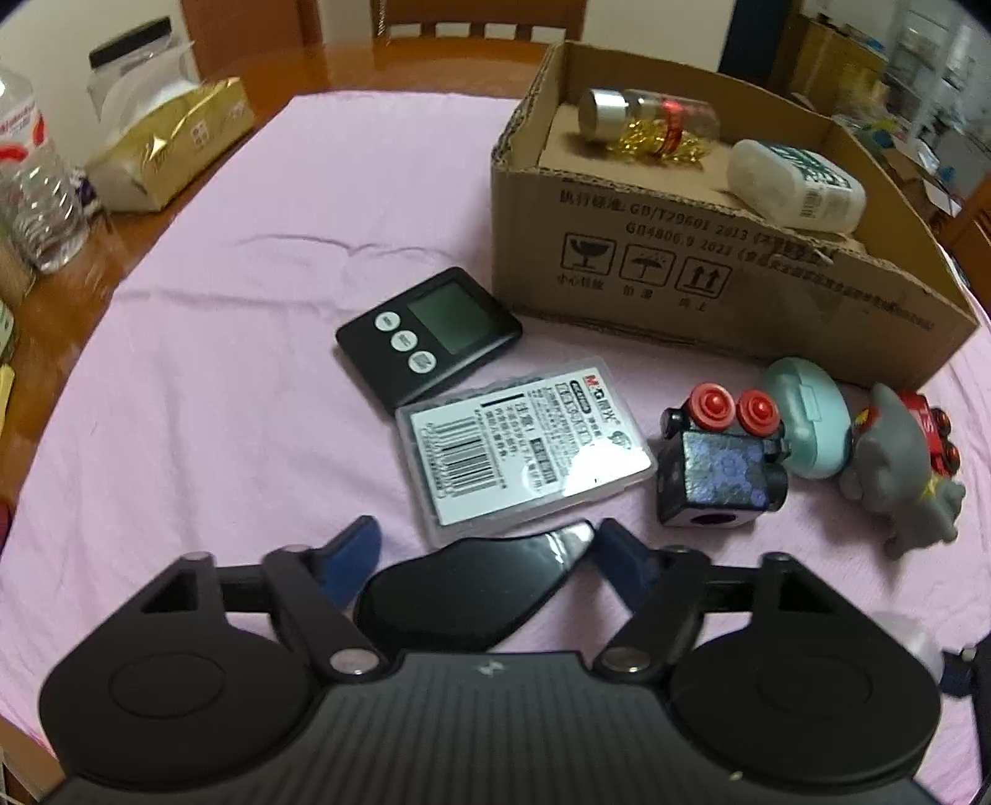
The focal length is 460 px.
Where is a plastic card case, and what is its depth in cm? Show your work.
Location: (527, 446)
Endpoints: (412, 480), (632, 415)
Apparent size = √((632 − 412)² + (480 − 415)²) = 229 px
Real size ≈ 8.8 cm
Distance = focal length × real size / apparent size = 460 × 8.8 / 229 = 17.7 cm
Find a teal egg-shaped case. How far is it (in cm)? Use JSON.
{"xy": [806, 428], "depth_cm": 16.4}
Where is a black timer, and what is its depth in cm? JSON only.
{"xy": [428, 338], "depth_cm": 19.5}
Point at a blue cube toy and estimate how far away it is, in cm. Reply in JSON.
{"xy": [722, 471], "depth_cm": 14.7}
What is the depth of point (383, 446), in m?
0.178
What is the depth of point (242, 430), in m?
0.179
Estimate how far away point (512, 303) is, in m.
0.207
